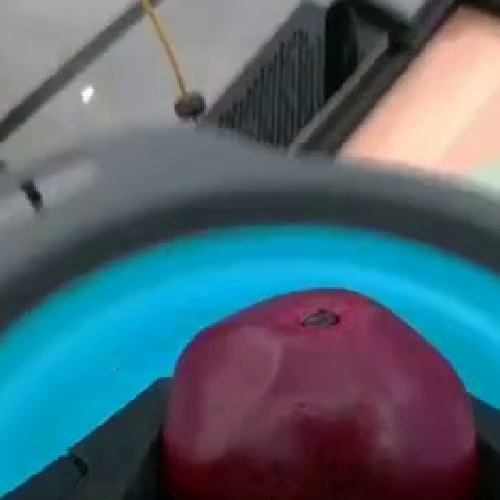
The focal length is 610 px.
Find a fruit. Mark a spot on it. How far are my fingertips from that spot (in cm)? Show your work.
Where the fingertips would meet: pixel (300, 399), depth ≈ 11.0 cm
Fruit: pixel (321, 459), depth ≈ 7.4 cm
Forward = object depth - fingertip depth = 7.4 - 11.0 = -3.6 cm
Right of the fingertips ≈ -0.1 cm
Down from the fingertips ≈ 0.1 cm
Distance = √(forward² + right² + down²) = √((-3.6)² + (-0.1)² + 0.1²) = 3.6 cm
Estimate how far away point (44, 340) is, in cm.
15.1
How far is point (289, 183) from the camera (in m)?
0.145
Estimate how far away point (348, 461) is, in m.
0.074
